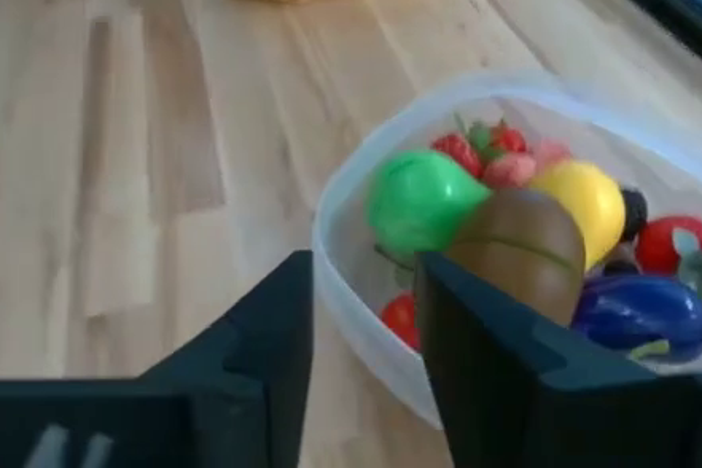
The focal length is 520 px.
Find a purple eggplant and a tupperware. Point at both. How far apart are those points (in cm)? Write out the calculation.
Purple eggplant: pixel (639, 309), depth ≈ 19.9 cm
Tupperware: pixel (688, 182), depth ≈ 25.1 cm
Gap across the image ≈ 7.4 cm
Depth gap = 25.1 - 19.9 = 5.2 cm
Straight-line distance = sqrt(gap across the image^2 + depth gap^2) = sqrt(7.4^2 + 5.2^2) = 9.0 cm
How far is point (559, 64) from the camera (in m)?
0.350
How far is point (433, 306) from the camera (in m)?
0.091
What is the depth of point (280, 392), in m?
0.068
